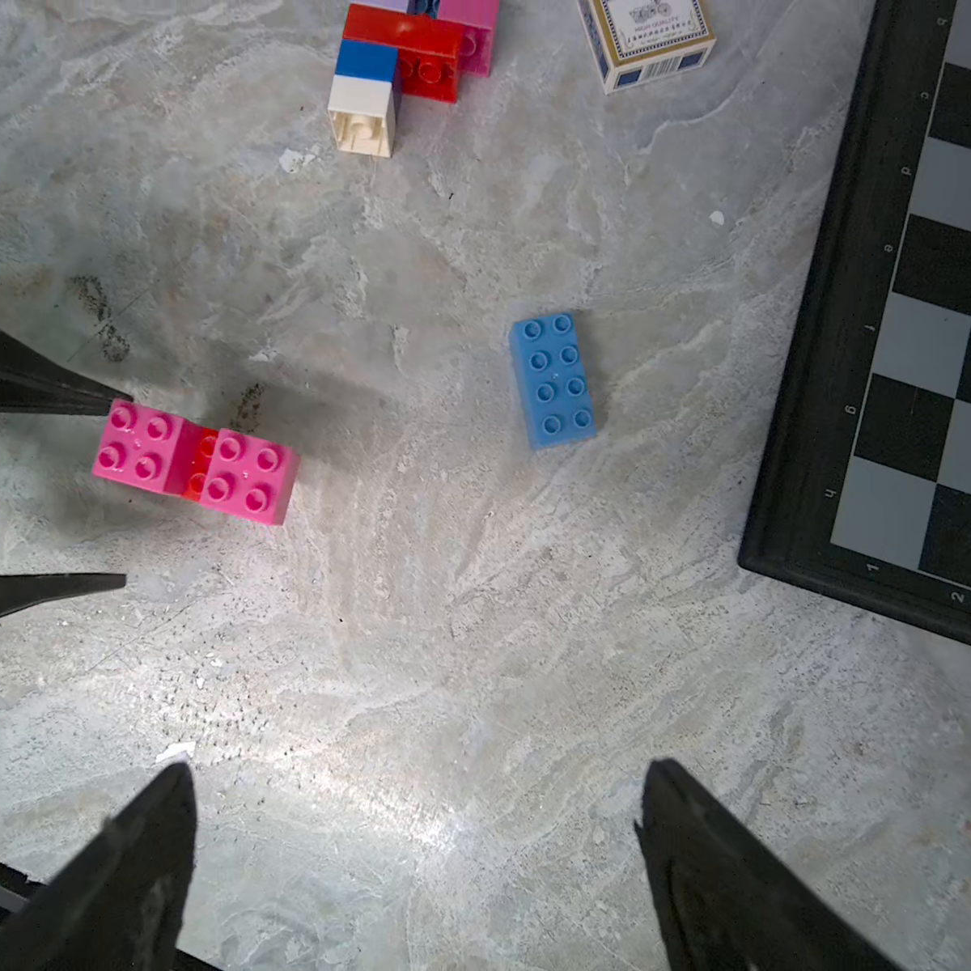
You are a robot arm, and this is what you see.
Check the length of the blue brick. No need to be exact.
6 cm

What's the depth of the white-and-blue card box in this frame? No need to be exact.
30 cm

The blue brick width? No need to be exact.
4 cm

